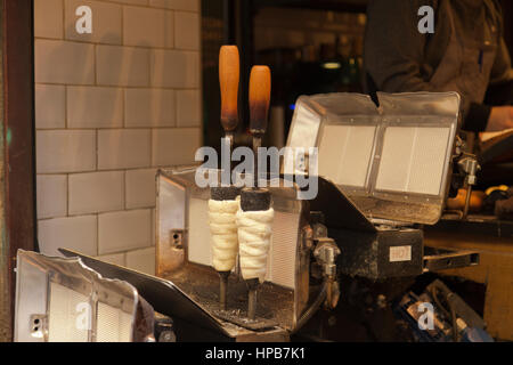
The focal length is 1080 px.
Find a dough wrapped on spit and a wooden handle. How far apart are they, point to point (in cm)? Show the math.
Dough wrapped on spit: pixel (224, 233), depth ≈ 165.3 cm
Wooden handle: pixel (229, 86), depth ≈ 167.5 cm
Difference across the image ≈ 22.7 cm
Depth difference = 167.5 - 165.3 = 2.2 cm
Total distance = √(difference across the image² + depth difference²) = √(22.7² + 2.2²) = 22.8 cm
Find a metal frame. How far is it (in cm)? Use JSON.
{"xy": [383, 120], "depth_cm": 198.8}
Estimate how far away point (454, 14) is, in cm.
242.4
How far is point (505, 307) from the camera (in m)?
1.908
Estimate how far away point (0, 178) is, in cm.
226.8
